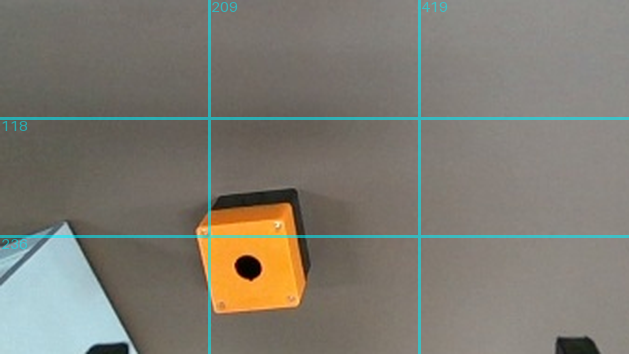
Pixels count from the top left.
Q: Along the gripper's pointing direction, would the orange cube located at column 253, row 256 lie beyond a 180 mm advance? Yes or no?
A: yes
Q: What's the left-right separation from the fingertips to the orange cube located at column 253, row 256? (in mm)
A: left: 94
